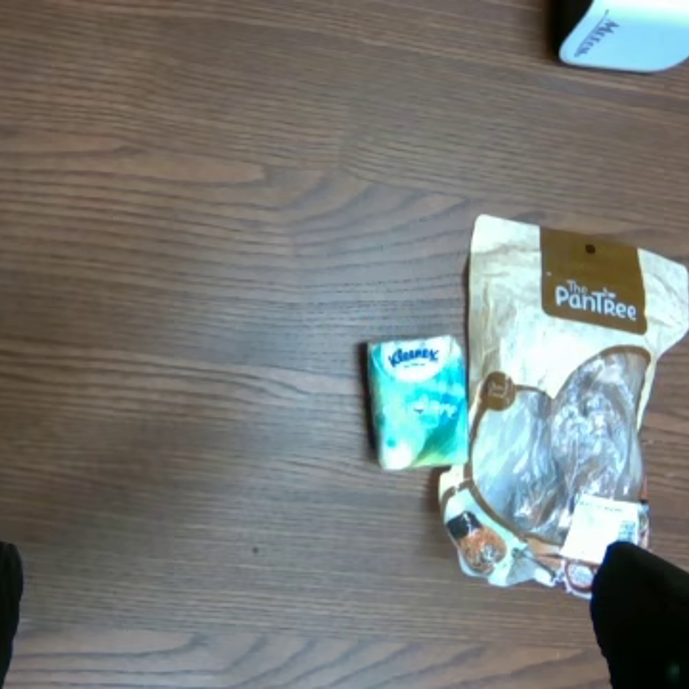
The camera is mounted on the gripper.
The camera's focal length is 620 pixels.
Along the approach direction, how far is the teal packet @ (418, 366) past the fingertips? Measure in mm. About 248 millimetres, forward only.
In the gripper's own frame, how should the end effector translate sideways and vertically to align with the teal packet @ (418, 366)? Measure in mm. Shift 68 millimetres to the right and 97 millimetres down.
